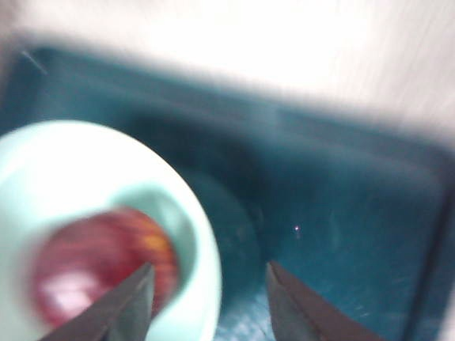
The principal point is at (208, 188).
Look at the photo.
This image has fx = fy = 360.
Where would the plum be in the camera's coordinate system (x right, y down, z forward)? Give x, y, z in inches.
(-1.8, 1.2, 5.8)

